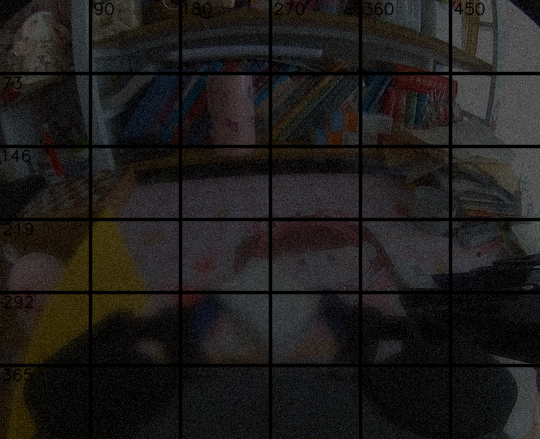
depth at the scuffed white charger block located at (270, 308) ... 128 mm
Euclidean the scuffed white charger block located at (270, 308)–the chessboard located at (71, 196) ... 457 mm
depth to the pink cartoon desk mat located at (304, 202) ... 405 mm
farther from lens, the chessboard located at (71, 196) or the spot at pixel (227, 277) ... the chessboard located at (71, 196)
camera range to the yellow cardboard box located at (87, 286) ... 145 mm
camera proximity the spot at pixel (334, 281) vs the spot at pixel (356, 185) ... the spot at pixel (334, 281)
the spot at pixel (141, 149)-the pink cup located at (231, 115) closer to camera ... the pink cup located at (231, 115)
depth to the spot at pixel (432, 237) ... 329 mm
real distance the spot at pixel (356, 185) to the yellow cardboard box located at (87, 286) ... 448 mm
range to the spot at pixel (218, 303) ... 135 mm
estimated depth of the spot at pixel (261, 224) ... 358 mm
